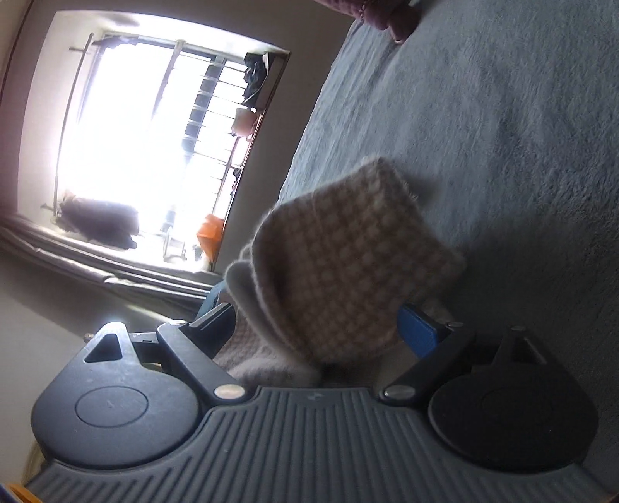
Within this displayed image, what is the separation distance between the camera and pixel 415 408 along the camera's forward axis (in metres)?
0.055

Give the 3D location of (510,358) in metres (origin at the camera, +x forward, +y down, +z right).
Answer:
(0.067, 0.031, 0.057)

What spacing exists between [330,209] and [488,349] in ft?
0.340

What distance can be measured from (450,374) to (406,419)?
0.025m

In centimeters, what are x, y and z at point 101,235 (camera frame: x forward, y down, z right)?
(187.1, -14.6, -173.2)

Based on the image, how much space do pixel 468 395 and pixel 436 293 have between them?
93 millimetres

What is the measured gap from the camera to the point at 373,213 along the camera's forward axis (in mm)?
143

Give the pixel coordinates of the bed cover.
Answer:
(503, 155)

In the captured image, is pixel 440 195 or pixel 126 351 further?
pixel 440 195

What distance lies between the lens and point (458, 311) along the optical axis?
0.451 ft

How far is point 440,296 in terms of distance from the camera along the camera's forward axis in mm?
143

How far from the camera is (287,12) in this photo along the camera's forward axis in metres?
1.190

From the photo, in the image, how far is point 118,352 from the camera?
0.239ft

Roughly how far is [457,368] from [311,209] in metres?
0.110

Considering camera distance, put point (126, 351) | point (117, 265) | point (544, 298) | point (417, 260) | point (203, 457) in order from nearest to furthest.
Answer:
1. point (203, 457)
2. point (126, 351)
3. point (544, 298)
4. point (417, 260)
5. point (117, 265)

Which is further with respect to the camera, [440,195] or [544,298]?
[440,195]

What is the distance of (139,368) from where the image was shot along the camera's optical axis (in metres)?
0.061

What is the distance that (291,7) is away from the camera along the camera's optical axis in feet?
3.858
